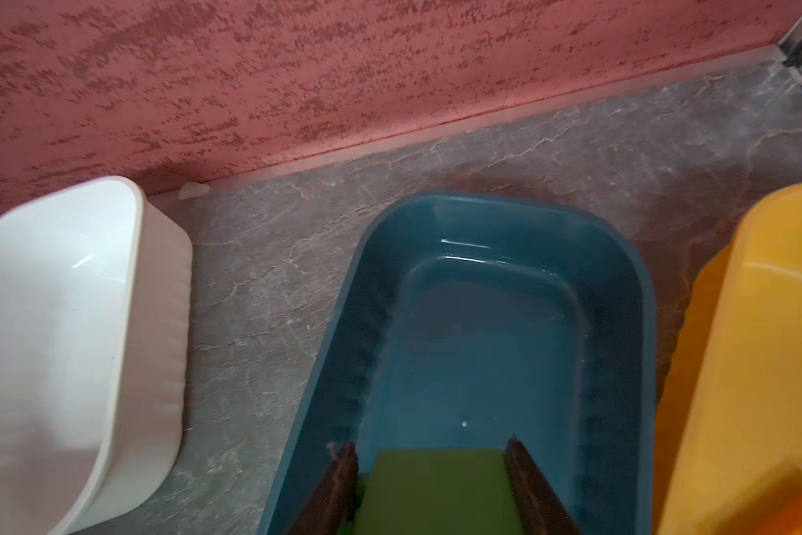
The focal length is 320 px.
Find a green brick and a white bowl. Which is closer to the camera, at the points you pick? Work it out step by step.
Green brick: at (438, 501), depth ≈ 7.7 cm
White bowl: at (70, 298), depth ≈ 30.4 cm
Compare the depths: 7.7 < 30.4
Closer: green brick
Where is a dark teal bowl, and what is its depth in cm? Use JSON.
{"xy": [637, 324], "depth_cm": 16.2}
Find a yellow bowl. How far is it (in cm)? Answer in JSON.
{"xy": [790, 307], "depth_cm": 20.1}
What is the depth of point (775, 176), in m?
0.24
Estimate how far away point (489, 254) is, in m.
0.24
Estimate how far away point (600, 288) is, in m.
0.20
